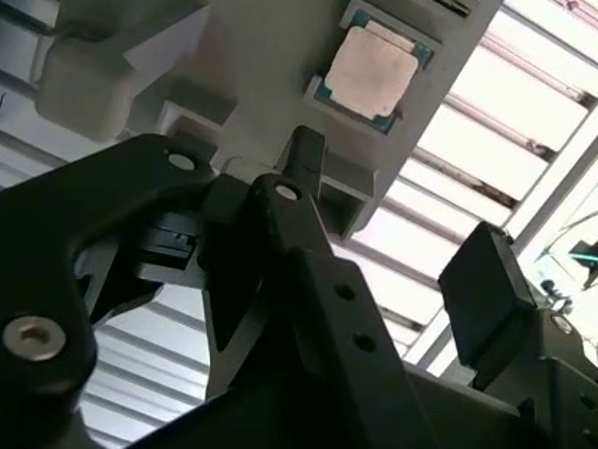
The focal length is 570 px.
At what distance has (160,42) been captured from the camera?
261 millimetres

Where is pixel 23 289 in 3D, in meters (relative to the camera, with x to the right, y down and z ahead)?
(-0.033, 0.008, 0.073)

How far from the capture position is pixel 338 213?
360 mm

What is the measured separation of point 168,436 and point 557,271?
1.39 metres

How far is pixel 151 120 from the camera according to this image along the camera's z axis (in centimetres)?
35.9

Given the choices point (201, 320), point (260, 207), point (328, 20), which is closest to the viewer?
point (260, 207)

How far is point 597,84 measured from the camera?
1.057 ft

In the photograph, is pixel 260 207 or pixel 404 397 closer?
pixel 404 397

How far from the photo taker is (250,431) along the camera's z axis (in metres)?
0.07

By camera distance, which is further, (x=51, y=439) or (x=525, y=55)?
(x=525, y=55)

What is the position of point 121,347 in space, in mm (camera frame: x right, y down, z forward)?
(-138, 97, 461)

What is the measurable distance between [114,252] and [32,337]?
0.03m

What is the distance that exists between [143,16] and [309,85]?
10.1 cm

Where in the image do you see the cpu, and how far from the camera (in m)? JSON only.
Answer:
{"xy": [371, 75], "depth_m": 0.315}

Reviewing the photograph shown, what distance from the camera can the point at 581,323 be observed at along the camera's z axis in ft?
4.49

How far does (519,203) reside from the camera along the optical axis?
0.37m

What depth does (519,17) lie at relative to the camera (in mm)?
311

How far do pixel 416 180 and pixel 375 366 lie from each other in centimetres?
30.1
